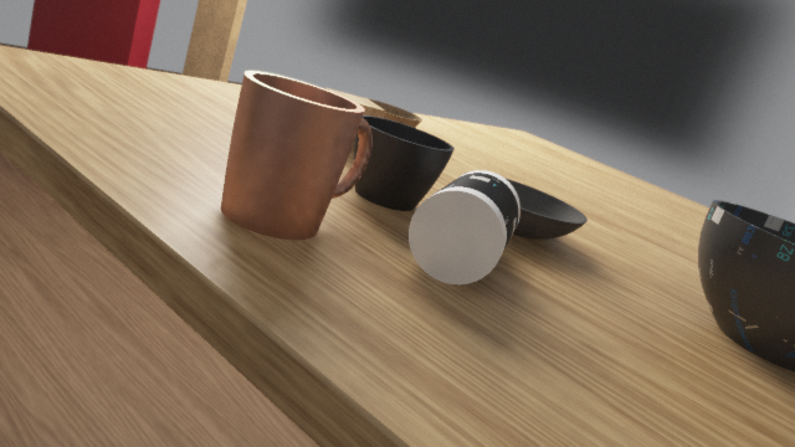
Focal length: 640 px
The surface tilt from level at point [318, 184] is 85°.
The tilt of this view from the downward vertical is 73°.
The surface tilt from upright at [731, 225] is 1°.
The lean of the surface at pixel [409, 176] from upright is 15°.
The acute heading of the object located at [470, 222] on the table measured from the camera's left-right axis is 73°.
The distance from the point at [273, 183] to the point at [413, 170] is 16 centimetres.
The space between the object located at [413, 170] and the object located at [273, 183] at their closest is 5 centimetres.
